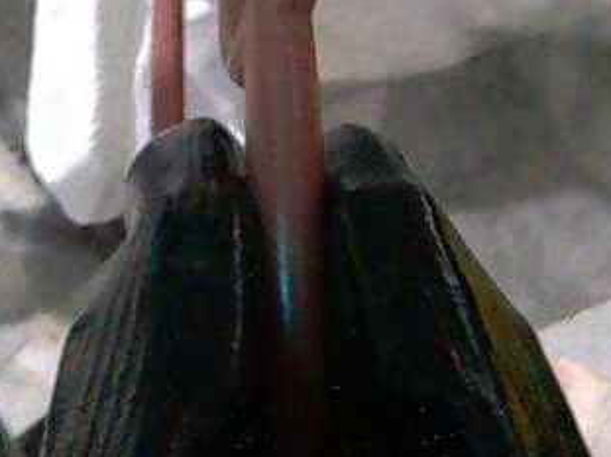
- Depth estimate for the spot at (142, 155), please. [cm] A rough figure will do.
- 8 cm
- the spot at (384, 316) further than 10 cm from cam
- no
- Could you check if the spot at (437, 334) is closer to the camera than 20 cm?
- yes
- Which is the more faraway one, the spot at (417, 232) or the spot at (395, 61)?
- the spot at (395, 61)
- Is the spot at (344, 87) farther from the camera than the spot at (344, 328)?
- yes
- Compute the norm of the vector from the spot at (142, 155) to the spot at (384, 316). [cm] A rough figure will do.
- 3 cm
